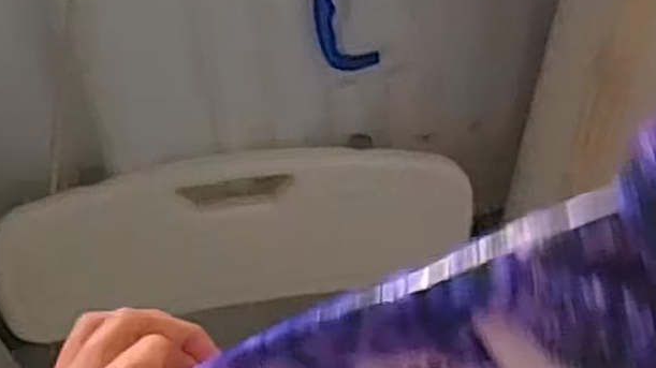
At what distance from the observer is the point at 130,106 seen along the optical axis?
0.654m

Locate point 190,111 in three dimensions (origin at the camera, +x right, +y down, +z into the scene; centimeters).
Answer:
(-11.4, -6.1, 67.8)

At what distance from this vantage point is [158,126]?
26.68 inches

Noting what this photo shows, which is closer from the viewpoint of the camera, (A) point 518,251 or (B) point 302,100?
(A) point 518,251

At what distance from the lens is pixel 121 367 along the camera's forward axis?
27.3 centimetres

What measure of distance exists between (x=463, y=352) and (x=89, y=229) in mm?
514

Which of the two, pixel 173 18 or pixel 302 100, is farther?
pixel 302 100

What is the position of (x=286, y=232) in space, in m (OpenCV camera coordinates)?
(-0.039, 0.044, 0.752)

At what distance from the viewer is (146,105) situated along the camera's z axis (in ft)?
2.158

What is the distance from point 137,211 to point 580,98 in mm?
372

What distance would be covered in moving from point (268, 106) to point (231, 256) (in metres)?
0.145

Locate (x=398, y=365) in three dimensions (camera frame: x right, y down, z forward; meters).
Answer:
(0.021, 0.054, 0.244)

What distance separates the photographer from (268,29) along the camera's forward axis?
2.123ft

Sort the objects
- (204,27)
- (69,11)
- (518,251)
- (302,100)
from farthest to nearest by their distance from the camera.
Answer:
1. (302,100)
2. (204,27)
3. (69,11)
4. (518,251)

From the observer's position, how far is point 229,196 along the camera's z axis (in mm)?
729

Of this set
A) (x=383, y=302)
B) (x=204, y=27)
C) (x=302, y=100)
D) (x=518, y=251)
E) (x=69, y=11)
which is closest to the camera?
(x=518, y=251)

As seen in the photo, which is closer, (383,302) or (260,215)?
(383,302)

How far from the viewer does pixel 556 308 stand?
0.657ft

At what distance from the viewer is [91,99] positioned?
2.057 ft

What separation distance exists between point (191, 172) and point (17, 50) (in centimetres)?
17.6

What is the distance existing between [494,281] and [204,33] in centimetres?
46.8

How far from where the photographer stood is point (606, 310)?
0.195 metres

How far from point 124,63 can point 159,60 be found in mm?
28
